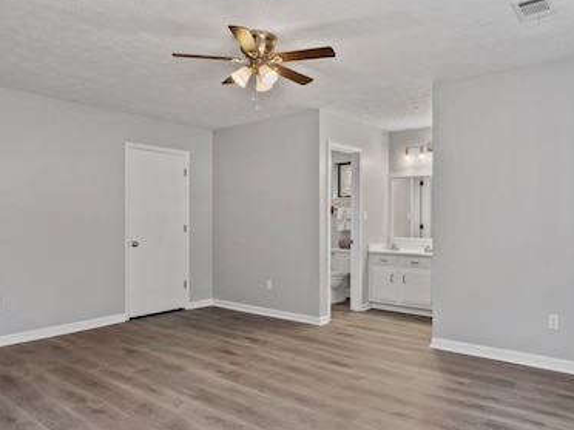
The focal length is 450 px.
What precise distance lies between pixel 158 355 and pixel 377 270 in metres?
3.06

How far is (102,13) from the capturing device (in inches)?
115

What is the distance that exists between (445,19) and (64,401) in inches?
141

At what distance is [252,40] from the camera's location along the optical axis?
2.81 meters

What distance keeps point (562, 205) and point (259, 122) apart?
370 centimetres

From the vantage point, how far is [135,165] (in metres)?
5.67

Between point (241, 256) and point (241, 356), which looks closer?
point (241, 356)

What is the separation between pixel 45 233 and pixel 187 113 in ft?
6.69

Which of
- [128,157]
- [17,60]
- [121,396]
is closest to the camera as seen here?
[121,396]

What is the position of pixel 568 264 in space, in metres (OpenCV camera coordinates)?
(2.26, 0.40, 3.46)

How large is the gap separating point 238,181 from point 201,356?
8.85ft

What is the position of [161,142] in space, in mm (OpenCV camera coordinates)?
(-1588, -924, 5921)

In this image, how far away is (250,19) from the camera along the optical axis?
9.60ft

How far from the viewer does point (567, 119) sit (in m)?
3.47

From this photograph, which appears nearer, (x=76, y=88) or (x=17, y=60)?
(x=17, y=60)

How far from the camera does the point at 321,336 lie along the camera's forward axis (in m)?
4.73

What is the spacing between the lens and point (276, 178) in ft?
18.7

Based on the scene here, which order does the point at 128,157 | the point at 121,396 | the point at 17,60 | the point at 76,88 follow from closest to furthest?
the point at 121,396
the point at 17,60
the point at 76,88
the point at 128,157

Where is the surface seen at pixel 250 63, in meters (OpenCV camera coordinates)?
(-0.24, -1.04, 3.14)

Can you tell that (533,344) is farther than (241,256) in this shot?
No

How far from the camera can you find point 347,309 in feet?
20.3

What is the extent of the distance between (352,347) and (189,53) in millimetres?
2984

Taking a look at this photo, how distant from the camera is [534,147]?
3640 millimetres
